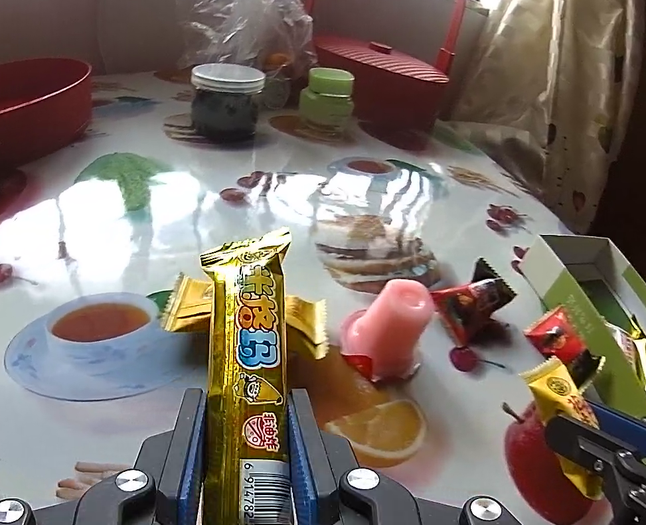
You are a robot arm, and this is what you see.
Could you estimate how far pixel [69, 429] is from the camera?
138 millimetres from the camera.
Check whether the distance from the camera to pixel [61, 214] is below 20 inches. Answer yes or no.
Yes.
